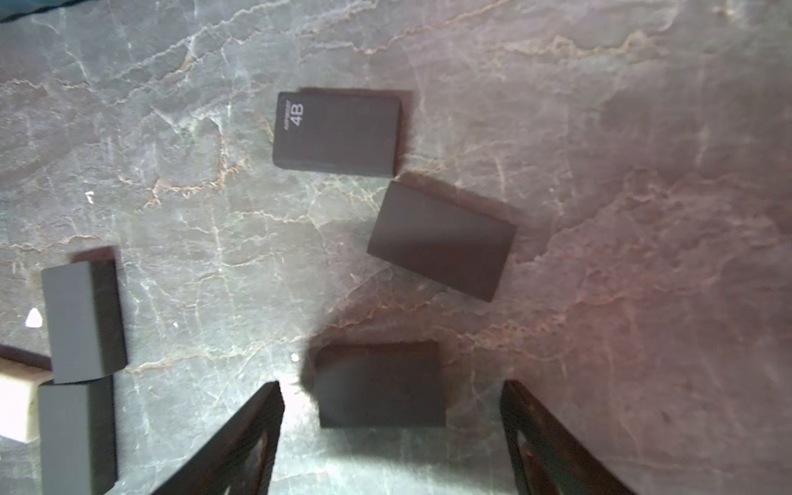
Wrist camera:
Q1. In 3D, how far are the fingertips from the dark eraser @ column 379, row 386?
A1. 0.7 cm

